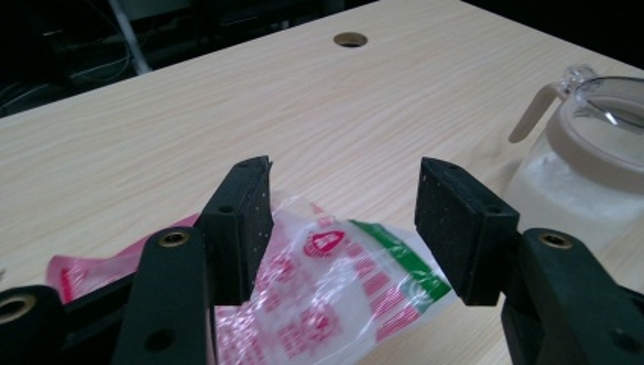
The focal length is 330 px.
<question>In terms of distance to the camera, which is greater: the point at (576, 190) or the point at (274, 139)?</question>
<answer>The point at (274, 139).</answer>
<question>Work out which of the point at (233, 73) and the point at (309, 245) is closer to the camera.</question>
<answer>The point at (309, 245).</answer>
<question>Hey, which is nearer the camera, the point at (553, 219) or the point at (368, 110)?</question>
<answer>The point at (553, 219).</answer>
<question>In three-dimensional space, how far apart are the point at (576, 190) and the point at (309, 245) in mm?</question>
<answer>About 175 mm.</answer>
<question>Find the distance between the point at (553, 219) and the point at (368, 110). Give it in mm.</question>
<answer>About 206 mm.</answer>
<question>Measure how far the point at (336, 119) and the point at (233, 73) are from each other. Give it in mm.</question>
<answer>About 158 mm.</answer>
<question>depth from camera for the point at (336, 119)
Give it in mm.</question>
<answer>About 356 mm.</answer>
